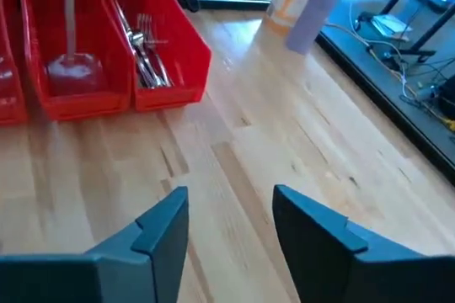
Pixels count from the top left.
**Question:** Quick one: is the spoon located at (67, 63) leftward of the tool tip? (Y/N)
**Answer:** Y

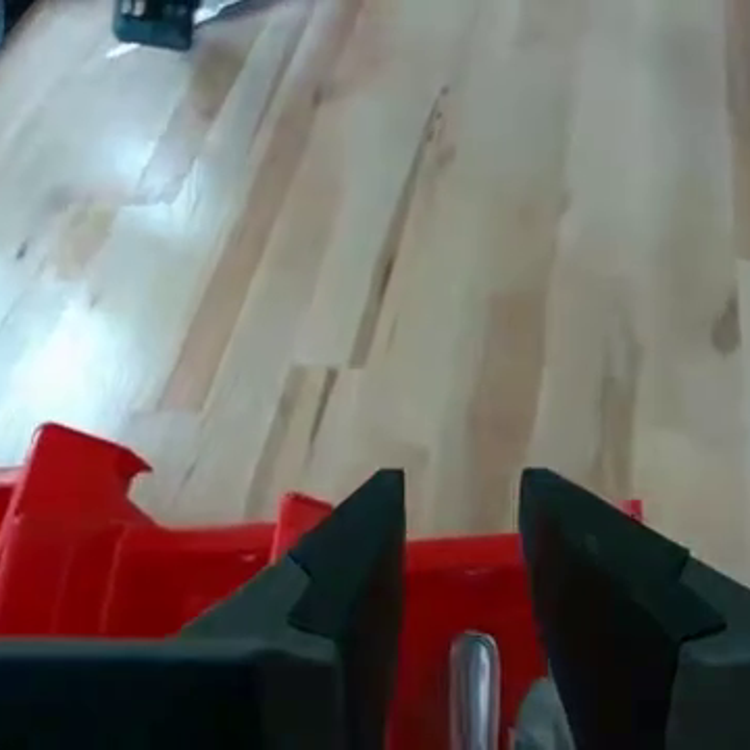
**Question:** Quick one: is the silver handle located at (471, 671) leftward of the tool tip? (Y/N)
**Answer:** N

